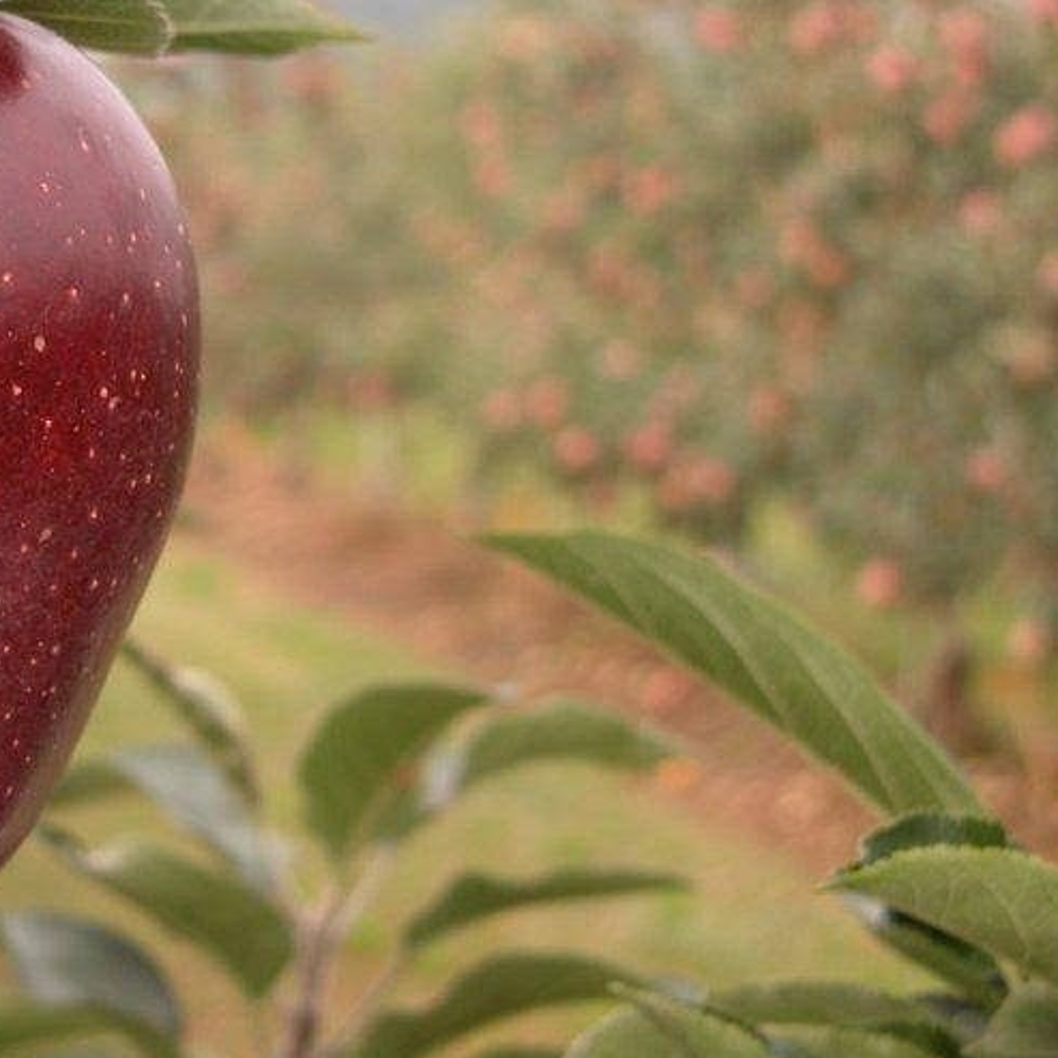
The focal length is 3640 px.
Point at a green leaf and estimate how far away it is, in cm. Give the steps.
Position in the image: (756, 659)
Edges: (492, 537), (979, 810)
Size in the image = √((979 - 492)² + (810 - 537)²) = 558 px
Actual size ≈ 5.6 cm
Depth = focal length × actual size / size in the image = 3640 × 5.6 / 558 = 36.5 cm
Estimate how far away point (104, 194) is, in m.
0.344
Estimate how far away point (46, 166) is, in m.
0.343
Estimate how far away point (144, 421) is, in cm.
34.6
